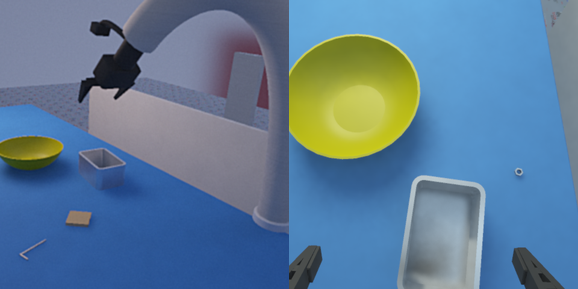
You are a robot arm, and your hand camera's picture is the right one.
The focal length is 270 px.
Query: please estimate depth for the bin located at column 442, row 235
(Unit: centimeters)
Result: 35.0cm
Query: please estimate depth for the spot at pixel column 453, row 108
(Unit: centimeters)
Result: 40.8cm
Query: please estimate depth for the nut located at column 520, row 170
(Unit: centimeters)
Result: 37.9cm
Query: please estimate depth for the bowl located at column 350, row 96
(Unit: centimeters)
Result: 40.4cm
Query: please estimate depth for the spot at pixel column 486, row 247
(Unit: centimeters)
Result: 35.1cm
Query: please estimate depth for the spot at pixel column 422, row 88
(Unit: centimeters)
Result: 41.7cm
